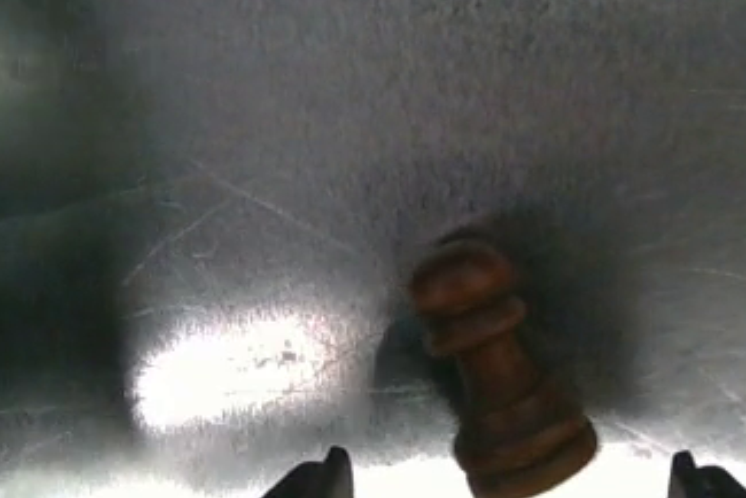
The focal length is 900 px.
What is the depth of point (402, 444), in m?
0.11
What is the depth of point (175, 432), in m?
0.11
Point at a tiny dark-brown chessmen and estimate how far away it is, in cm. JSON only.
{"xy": [529, 437], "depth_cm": 10.0}
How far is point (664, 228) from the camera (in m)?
0.11
